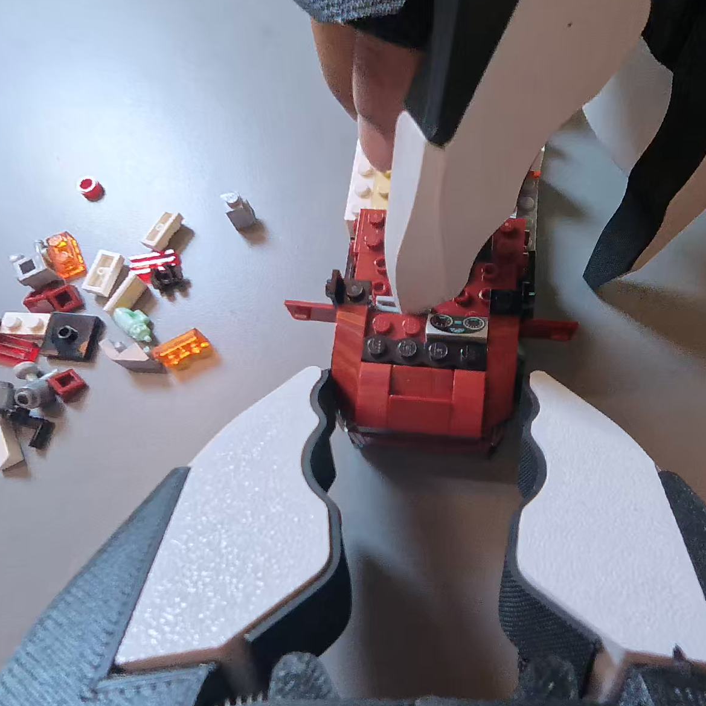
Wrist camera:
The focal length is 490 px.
### Is the brick model @ 412,403 located more distant from the camera compared to the grey table @ 98,80?
No

### Pick the farther one: the point at 381,138 or the point at 586,446.
The point at 381,138

### Straight-line distance, the point at 421,581 to the brick model @ 412,403? Roughly is fine.
6 centimetres

### The point at 101,327: less than 30 centimetres from camera?
Yes

### From the viewpoint of this shot, is the point at 561,558 under 14 centimetres away?
Yes

### The point at 547,459: less than 10 centimetres from camera?
Yes

